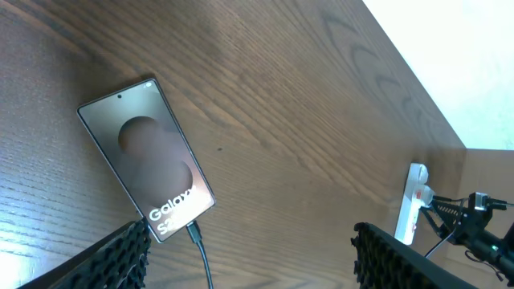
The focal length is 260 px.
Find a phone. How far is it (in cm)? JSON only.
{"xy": [129, 120], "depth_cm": 25.5}
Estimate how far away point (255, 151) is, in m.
0.366
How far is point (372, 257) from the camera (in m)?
0.083
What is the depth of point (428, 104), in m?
0.742
